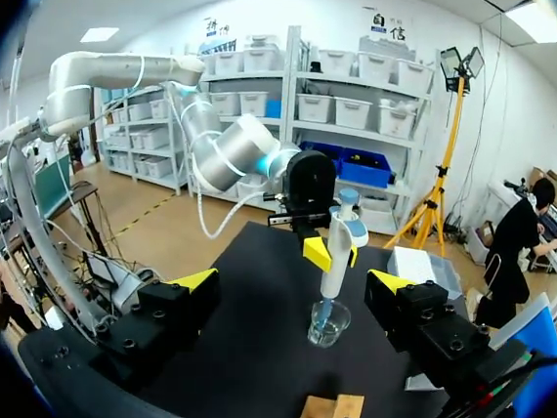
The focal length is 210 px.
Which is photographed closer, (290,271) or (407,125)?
(290,271)

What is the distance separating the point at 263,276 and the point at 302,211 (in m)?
0.260

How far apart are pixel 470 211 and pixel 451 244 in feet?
1.756

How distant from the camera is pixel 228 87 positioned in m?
2.044

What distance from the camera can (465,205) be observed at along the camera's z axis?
1686 millimetres

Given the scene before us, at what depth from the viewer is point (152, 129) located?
238.9 cm

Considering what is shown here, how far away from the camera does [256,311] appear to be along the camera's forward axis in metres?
0.391

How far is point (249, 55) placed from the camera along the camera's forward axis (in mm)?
1457

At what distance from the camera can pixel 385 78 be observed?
3.923 feet

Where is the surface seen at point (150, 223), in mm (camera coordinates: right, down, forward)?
(-1350, 162, 1879)

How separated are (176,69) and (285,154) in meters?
0.441

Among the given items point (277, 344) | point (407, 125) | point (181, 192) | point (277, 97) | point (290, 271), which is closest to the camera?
point (277, 344)

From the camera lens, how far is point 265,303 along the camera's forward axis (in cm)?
41.0

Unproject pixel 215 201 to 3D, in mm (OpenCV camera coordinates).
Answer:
(-727, -80, 2304)

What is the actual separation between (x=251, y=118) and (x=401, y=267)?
0.462 m

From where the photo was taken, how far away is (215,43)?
72.82 inches

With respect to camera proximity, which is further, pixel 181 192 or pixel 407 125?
pixel 181 192

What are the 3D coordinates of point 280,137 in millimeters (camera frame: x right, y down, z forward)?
(15, -606, 1673)

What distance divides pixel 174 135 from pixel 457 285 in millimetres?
2690

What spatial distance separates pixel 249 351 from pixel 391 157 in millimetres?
2163

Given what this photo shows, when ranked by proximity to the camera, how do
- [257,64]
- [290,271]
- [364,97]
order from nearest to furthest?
1. [290,271]
2. [257,64]
3. [364,97]

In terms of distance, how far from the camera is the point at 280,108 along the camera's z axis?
1609 millimetres

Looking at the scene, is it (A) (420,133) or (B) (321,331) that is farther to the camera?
(A) (420,133)
